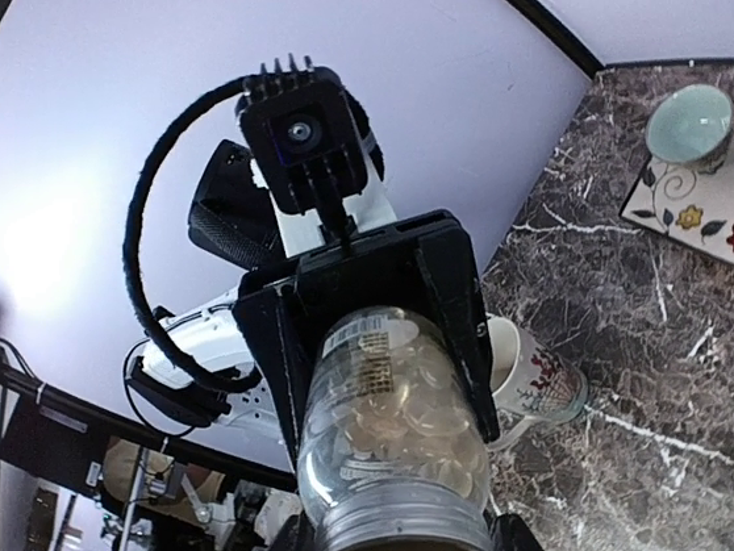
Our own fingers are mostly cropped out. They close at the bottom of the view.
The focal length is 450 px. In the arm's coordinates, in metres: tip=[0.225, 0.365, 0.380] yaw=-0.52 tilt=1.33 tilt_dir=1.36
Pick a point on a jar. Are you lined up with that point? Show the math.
Jar: at (392, 459)
Spot straight below the gripper: (403, 536)
Offset right in the image ~ 0.010 m (as if seen from straight overhead; perspective puts the point's pixel left of the landing spot)
Offset up in the image ~ 0.014 m
Image right, in the arm's axes = (cos(yaw), sin(yaw)) = (cos(-0.52), sin(-0.52)) = (0.868, -0.497)
Image up, in the arm's axes = (-sin(yaw), cos(yaw)) = (0.497, 0.868)
Move = offset right * image right + offset up * image up = 0.010 * (0.868, -0.497) + 0.014 * (0.497, 0.868) = (0.016, 0.007) m
New position = tip + move = (0.225, 0.365) + (0.016, 0.007) = (0.241, 0.372) m
Distance to move = sqrt(0.016**2 + 0.007**2) = 0.017 m
Lined up (within 0.02 m)? 0.017 < 0.02, so yes
